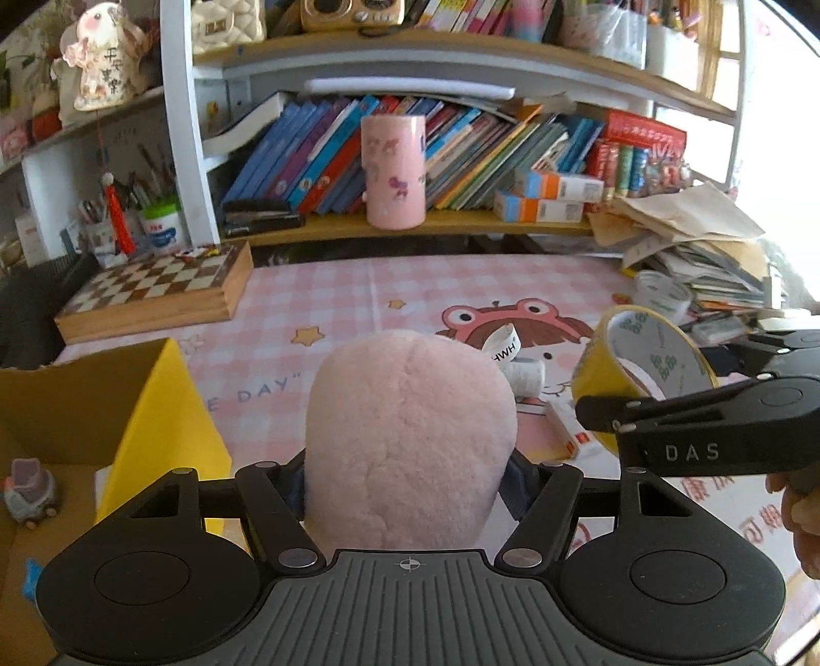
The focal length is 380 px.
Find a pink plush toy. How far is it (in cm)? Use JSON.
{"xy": [410, 440], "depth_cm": 9.8}
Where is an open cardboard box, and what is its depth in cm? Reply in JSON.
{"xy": [154, 409], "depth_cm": 15.8}
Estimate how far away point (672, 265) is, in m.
0.429
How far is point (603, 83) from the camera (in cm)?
49.5
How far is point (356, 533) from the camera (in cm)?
9.2
